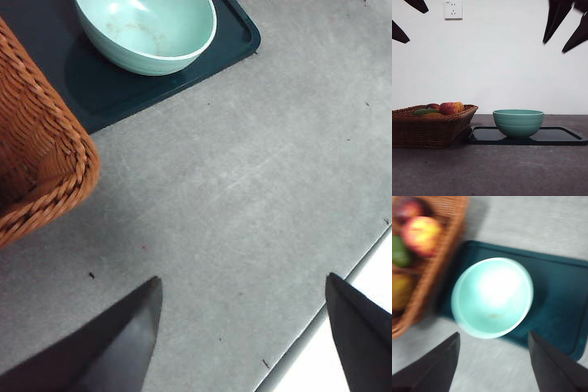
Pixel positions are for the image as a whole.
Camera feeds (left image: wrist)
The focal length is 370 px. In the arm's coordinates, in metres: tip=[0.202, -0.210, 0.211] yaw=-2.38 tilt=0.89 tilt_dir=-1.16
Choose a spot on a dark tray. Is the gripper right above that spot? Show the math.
Dark tray: at (223, 49)
Spot straight below the gripper: (149, 338)
Error right in the image ≈ 0.044 m
Error up in the image ≈ 0.297 m
Image right, in the arm's axes = (cos(yaw), sin(yaw)) = (cos(-2.38), sin(-2.38)) = (-0.724, -0.690)
Image up, in the arm's axes = (-sin(yaw), cos(yaw)) = (0.690, -0.724)
Move = error right × image right + error up × image up = 0.044 × (-0.724, -0.690) + 0.297 × (0.690, -0.724) = (0.173, -0.245) m
Target = tip + move = (0.202, -0.210) + (0.173, -0.245) = (0.375, -0.455) m
Length of the move = √(0.173² + (-0.245)²) = 0.300 m
Lined up (within 0.02 m)? 0.300 ≥ 0.02, so no
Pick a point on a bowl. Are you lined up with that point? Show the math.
Bowl: at (150, 36)
Spot straight below the gripper: (149, 338)
Error right in the image ≈ -0.033 m
Error up in the image ≈ 0.279 m
Image right, in the arm's axes = (cos(yaw), sin(yaw)) = (cos(-2.38), sin(-2.38)) = (-0.724, -0.690)
Image up, in the arm's axes = (-sin(yaw), cos(yaw)) = (0.690, -0.724)
Move = error right × image right + error up × image up = -0.033 × (-0.724, -0.690) + 0.279 × (0.690, -0.724) = (0.216, -0.179) m
Target = tip + move = (0.202, -0.210) + (0.216, -0.179) = (0.418, -0.389) m
Length of the move = √(0.216² + (-0.179)²) = 0.281 m
Lined up (within 0.02 m)? 0.281 ≥ 0.02, so no
